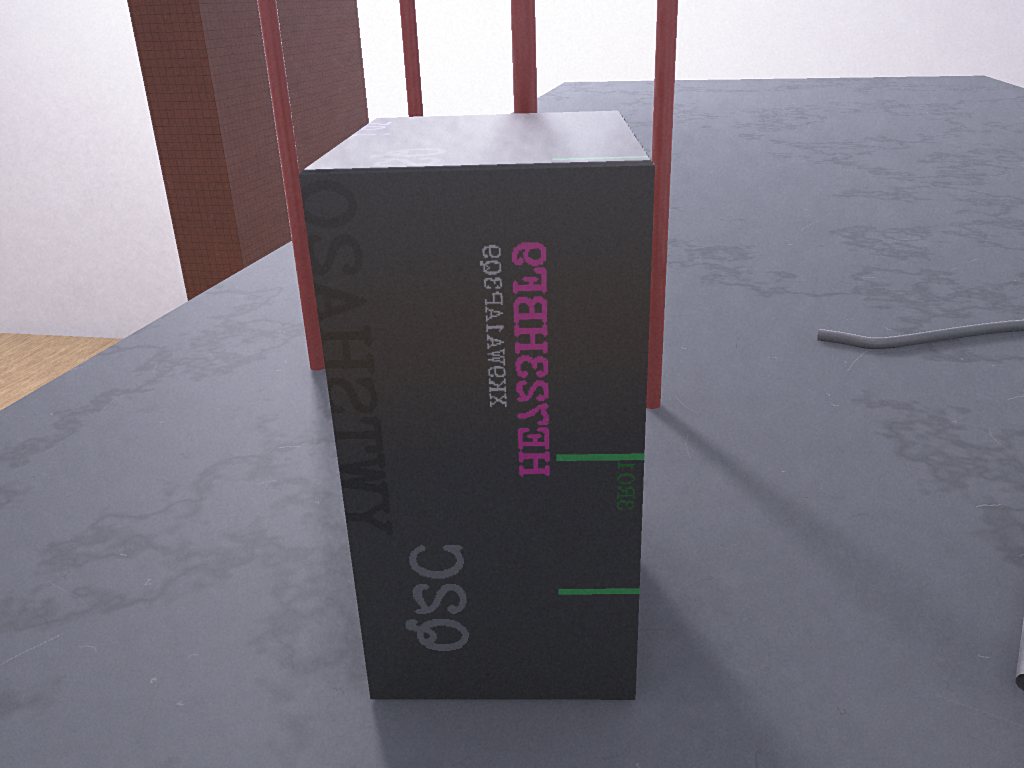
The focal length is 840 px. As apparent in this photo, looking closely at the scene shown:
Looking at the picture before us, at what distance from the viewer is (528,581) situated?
18.8 cm

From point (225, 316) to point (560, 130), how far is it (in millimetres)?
327

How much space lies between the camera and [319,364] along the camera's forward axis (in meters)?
0.392

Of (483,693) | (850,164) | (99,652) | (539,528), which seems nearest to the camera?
(539,528)

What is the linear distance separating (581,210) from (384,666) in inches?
4.62

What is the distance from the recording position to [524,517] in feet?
0.594

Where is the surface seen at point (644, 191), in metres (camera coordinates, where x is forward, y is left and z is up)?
(0.151, -0.024, 0.035)

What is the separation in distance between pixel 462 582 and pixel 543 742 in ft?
0.136

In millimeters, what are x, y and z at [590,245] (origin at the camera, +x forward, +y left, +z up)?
(156, -15, 26)

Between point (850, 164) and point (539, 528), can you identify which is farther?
point (850, 164)

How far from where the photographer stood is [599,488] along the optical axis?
0.178 meters

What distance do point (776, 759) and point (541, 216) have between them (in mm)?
129

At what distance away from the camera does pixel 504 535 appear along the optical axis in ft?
0.601

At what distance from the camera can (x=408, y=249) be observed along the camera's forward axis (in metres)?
0.157

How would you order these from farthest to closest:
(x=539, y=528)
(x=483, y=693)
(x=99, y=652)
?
1. (x=99, y=652)
2. (x=483, y=693)
3. (x=539, y=528)

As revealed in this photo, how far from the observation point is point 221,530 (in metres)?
0.274

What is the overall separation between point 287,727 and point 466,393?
0.311ft

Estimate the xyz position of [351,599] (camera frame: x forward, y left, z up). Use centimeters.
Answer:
(24.0, 4.6, -6.1)

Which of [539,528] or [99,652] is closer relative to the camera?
[539,528]

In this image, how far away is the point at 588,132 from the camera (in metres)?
0.183

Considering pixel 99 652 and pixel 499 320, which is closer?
pixel 499 320

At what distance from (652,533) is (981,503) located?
0.358ft

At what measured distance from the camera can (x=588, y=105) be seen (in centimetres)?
131.2
